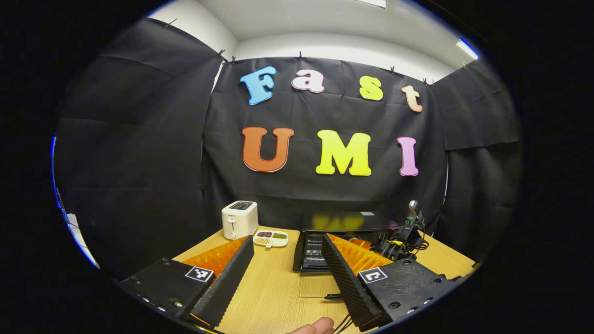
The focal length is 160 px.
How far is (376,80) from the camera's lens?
2.922 ft

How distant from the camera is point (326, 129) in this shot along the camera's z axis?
0.874 m

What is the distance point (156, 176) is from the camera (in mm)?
526

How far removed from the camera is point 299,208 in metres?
0.843

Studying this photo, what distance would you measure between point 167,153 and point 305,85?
93.2 centimetres

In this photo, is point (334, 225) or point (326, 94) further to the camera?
point (326, 94)

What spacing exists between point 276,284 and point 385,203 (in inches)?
31.30

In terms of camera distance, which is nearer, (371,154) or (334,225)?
(334,225)

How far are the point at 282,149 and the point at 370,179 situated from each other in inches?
21.63

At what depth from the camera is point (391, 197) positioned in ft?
2.717

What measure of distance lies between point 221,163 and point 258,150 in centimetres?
24.1

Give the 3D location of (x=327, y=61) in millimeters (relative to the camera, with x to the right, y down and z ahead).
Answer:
(239, -895, 908)

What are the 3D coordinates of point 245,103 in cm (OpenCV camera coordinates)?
(-32.9, -46.5, 90.1)

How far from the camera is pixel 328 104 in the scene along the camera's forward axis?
0.886 meters

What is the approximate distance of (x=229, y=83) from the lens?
890mm

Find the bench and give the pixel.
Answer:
(274, 293)

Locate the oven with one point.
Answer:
(345, 230)

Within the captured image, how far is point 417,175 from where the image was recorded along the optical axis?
816 millimetres

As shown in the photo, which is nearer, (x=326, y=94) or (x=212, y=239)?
(x=212, y=239)
